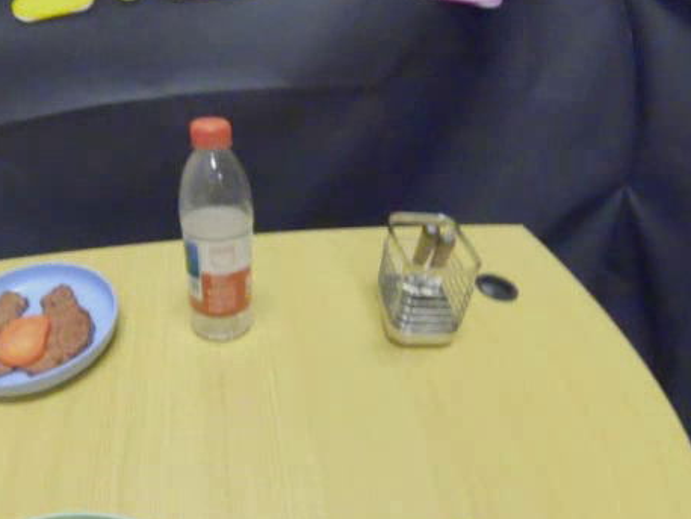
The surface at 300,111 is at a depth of 69.8 cm.
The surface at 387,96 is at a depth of 72.4 cm.
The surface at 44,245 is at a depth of 66.0 cm.
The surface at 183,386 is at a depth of 40.2 cm.
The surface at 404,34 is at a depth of 67.4 cm.
